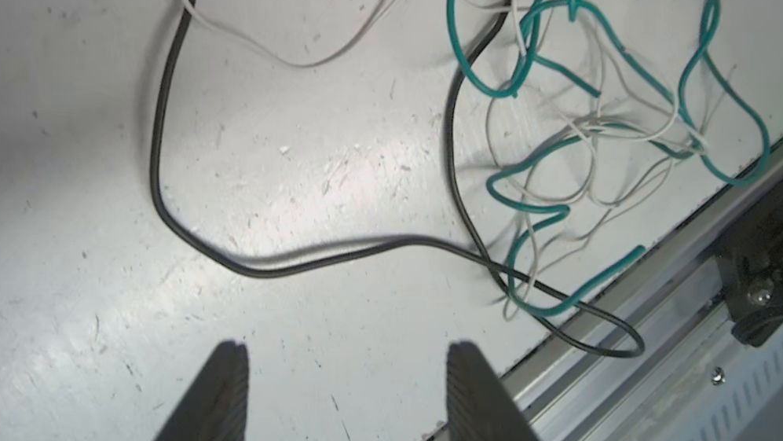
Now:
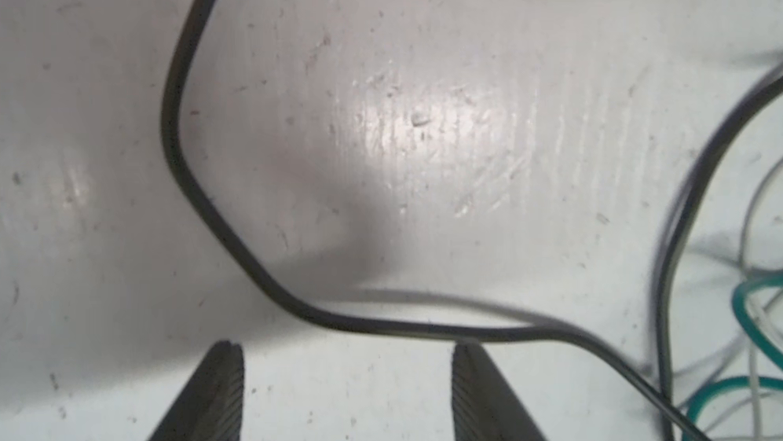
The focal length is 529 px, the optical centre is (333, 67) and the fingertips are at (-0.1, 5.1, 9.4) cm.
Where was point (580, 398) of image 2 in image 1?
[440, 278]
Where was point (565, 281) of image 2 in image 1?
[399, 209]
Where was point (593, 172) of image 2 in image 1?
[389, 145]
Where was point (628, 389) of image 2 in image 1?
[466, 262]
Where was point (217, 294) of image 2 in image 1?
[207, 283]
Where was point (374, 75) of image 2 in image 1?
[253, 136]
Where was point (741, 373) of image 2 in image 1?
[526, 229]
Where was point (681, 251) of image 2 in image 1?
[455, 170]
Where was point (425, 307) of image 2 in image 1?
[325, 250]
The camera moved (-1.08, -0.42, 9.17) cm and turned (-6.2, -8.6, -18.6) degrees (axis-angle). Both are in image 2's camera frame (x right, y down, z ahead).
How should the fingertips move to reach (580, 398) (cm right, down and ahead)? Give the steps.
Match in image 1: (440, 278)
Lens distortion: small
With the camera's turn undone = (440, 278) rotated by (6.2, 8.6, 18.6) degrees = (454, 256)
Shift in y = 256 - 398 = -142 px
Pixels from centre = 256 - 67 = 189 px
Depth = (focal length * move down - pixels from centre * move ahead) / shift = (529 * (-0.42) - 189 * 9.17) / (-142) = (-222.18 - 1733.13) / (-142) = -1955.31 / (-142) = 13.8 cm
Right of the camera ~ 6.3 cm
Down from the camera ~ 8.1 cm
From the fingertips = (right, down, depth) - fingertips = (6.3, 8.1, 13.8) - (-0.1, 5.1, 9.4) = (6.4, 3.0, 4.4) cm
Between the fingers? no
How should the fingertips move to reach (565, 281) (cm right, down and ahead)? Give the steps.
Match in image 1: (399, 209)
Lens distortion: small
With the camera's turn undone = (399, 209) rotated by (6.2, 8.6, 18.6) degrees = (437, 179)
Shift in x = 437 - 565 = -128 px
Pixels from centre = 437 - 333 = 104 px
Depth = (focal length * move right - pixels from centre * move ahead) / shift = (529 * (-1.08) - 104 * 9.17) / (-128) = (-571.32 - 953.68) / (-128) = -1525 / (-128) = 11.9 cm
Right of the camera ~ 5.1 cm
Down from the camera ~ 4.4 cm
From the fingertips = (right, down, depth) - fingertips = (5.1, 4.4, 11.9) - (-0.1, 5.1, 9.4) = (5.2, -0.7, 2.5) cm
Between the fingers? no
